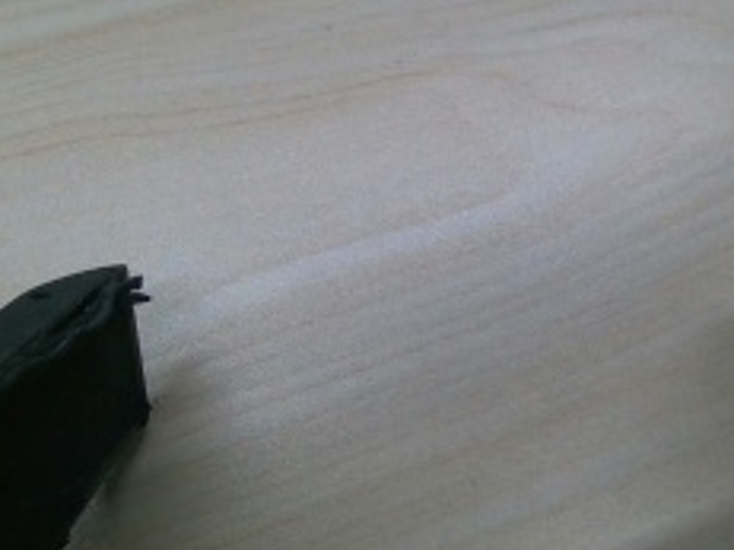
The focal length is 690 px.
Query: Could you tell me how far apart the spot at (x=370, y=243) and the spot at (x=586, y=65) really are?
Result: 55 mm
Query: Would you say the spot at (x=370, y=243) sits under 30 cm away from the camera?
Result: yep
